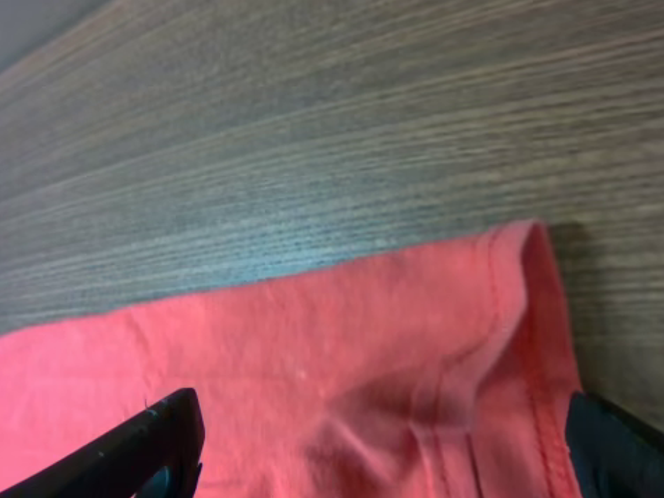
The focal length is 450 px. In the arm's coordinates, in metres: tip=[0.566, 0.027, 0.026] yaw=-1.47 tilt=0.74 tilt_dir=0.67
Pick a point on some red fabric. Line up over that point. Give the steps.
Red fabric: pixel (375, 367)
Spot straight below the gripper: (445, 394)
Gap right in the image ≈ -0.023 m
Gap up in the image ≈ 0.005 m
Image right, in the arm's axes = (cos(yaw), sin(yaw)) = (cos(-1.47), sin(-1.47)) = (0.101, -0.995)
Image up, in the arm's axes = (-sin(yaw), cos(yaw)) = (0.995, 0.101)
Move = gap right * image right + gap up * image up = -0.023 * (0.101, -0.995) + 0.005 * (0.995, 0.101) = (0.003, 0.023) m
New position = tip + move = (0.566, 0.027) + (0.003, 0.023) = (0.569, 0.050) m
Length of the move = sqrt(0.003^2 + 0.023^2) = 0.023 m
Lined up before moving (within 0.02 m)? 0.023 >= 0.02, so no
